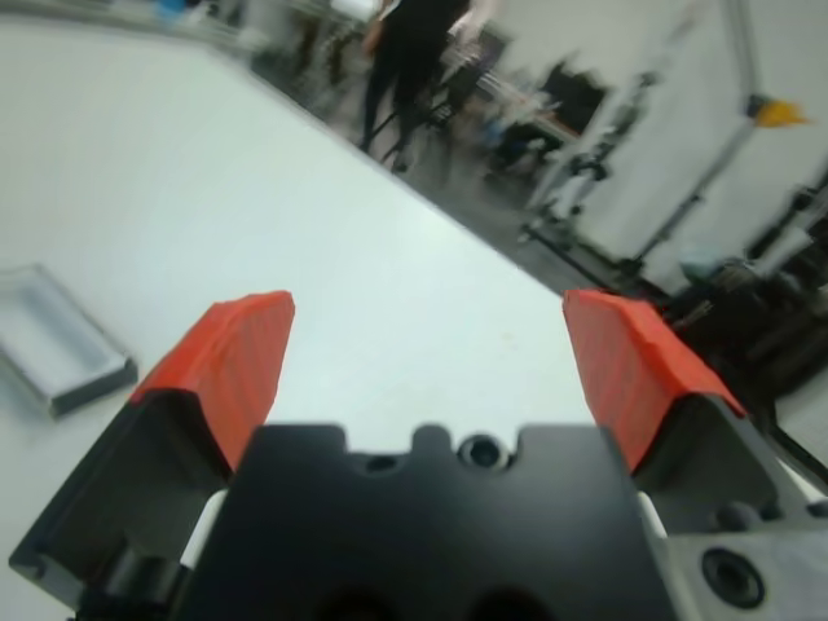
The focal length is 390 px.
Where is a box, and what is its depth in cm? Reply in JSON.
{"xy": [58, 342], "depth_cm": 21.3}
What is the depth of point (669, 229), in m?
2.00
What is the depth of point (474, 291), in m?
0.50
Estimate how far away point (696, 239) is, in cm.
211.0
